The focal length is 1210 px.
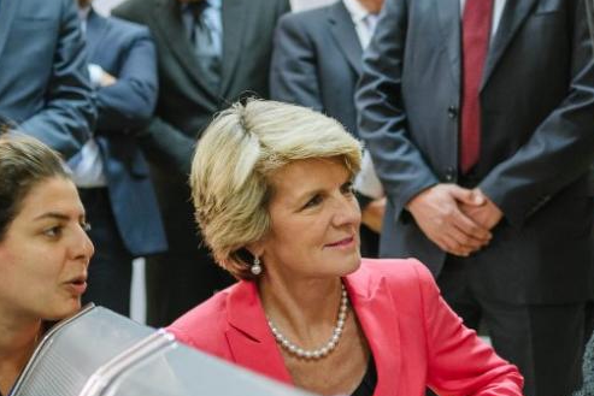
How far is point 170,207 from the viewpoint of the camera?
3.60m

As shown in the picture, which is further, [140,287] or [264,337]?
[140,287]

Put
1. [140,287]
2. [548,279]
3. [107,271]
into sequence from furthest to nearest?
[140,287] > [107,271] > [548,279]

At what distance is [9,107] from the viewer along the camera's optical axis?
3.19 m

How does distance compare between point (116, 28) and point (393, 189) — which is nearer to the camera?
point (393, 189)

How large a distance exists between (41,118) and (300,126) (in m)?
1.26

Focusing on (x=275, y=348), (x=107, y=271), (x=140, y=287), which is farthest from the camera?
(x=140, y=287)

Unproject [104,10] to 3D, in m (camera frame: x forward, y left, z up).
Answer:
(4.56, 0.71, 0.70)

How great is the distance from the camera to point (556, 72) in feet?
9.37

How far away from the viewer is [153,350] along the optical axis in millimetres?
1269

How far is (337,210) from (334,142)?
12cm

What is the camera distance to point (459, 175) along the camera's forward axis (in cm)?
287

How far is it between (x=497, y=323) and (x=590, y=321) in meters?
0.35

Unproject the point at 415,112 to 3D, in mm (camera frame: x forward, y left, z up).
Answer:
(2967, -291, 211)

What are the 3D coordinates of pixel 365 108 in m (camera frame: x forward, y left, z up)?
(3.03, -0.17, 0.22)

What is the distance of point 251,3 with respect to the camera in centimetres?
375

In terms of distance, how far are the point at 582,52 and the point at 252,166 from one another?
1110 mm

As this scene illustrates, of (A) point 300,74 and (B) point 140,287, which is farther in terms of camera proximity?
(B) point 140,287

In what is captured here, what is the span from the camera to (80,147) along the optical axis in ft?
10.6

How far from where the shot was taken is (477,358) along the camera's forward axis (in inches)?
84.5

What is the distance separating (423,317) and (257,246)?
0.32m

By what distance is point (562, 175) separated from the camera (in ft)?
8.96

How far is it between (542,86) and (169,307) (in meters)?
1.34
